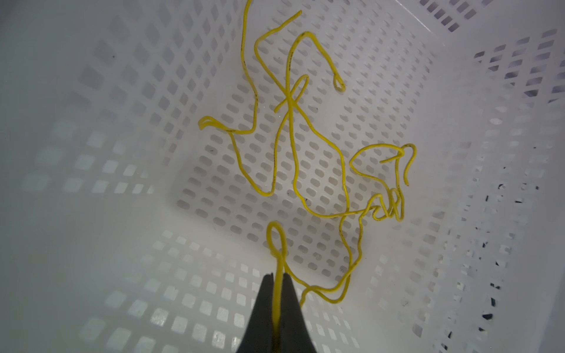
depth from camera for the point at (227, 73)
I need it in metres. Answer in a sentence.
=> It's about 0.163 metres away.
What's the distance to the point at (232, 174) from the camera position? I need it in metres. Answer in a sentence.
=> It's about 0.168 metres away.
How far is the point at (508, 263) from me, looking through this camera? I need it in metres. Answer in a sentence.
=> It's about 0.122 metres away.
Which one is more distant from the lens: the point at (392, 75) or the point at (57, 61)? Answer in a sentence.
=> I think the point at (392, 75).
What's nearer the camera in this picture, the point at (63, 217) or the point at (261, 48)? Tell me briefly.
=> Should be the point at (63, 217).
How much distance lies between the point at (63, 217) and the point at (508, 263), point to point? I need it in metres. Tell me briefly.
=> Best guess: 0.240 metres.
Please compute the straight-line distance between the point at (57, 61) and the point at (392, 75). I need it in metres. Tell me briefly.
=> About 0.245 metres.
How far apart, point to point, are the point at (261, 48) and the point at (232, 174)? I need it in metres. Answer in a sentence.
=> I'd say 0.105 metres.
